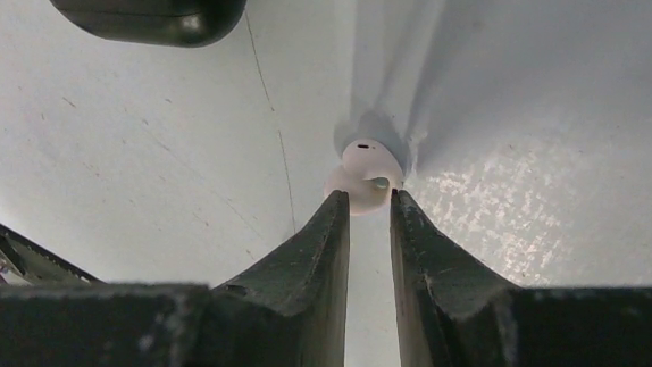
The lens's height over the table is 0.098 meters.
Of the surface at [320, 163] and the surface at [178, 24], the surface at [320, 163] is lower.
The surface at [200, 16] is 0.020 meters above the table.
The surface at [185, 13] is 0.022 meters above the table.
